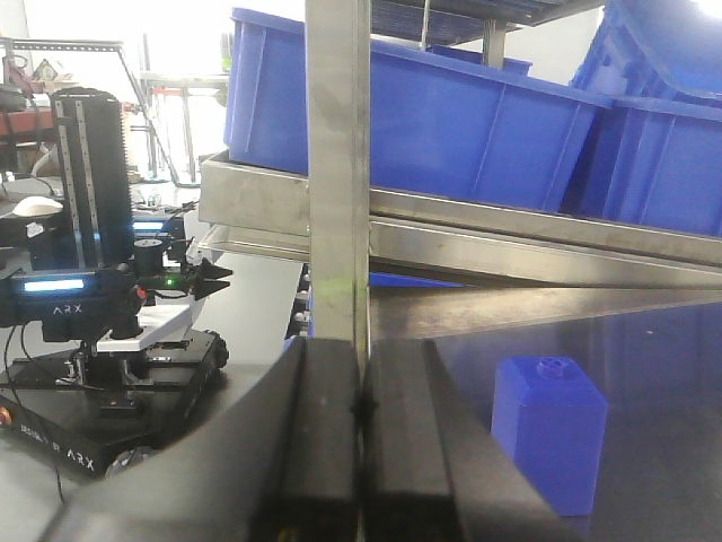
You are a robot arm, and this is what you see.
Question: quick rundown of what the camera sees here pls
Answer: A metal rack with an upright post in the middle holds large plastic bins on the right. A box-shaped item with a round cap sits on a dark surface below them. On the left is black robotic equipment with ARX lettering, and dark gripper fingers reach in from the bottom edge.

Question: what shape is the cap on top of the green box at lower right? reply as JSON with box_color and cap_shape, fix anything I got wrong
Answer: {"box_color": "blue, not green", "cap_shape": "round"}

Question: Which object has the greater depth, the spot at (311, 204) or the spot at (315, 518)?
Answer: That's the spot at (311, 204).

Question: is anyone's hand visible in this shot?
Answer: No, no hand in view.

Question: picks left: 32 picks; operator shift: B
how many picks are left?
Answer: 32 picks

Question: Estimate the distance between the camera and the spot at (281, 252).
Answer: Roughly 65.1 cm.

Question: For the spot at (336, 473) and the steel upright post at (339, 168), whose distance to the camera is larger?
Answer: The more distant is the steel upright post at (339, 168).

